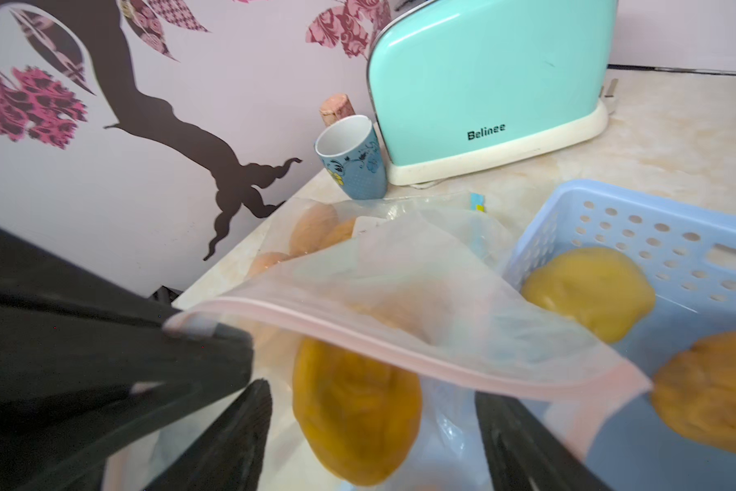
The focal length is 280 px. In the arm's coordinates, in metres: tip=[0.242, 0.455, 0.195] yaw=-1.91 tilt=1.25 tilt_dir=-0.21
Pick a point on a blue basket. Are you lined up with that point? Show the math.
Blue basket: at (695, 280)
Going straight down, the gripper lands at: (453, 464)
Gap right in the picture ≈ 0.195 m
Gap up in the picture ≈ 0.089 m
Picture right, in the arm's axes = (cos(yaw), sin(yaw)) = (cos(-1.91), sin(-1.91)) = (-0.333, -0.943)
Picture up, in the arm's axes = (-sin(yaw), cos(yaw)) = (0.943, -0.333)
Move = gap right × picture right + gap up × picture up = 0.195 × (-0.333, -0.943) + 0.089 × (0.943, -0.333) = (0.019, -0.214) m
New position = tip + move = (0.242, 0.455) + (0.019, -0.214) = (0.261, 0.241) m
Length of the move = √(0.019² + (-0.214)²) = 0.215 m
Lined up (within 0.02 m)? 0.215 ≥ 0.02, so no
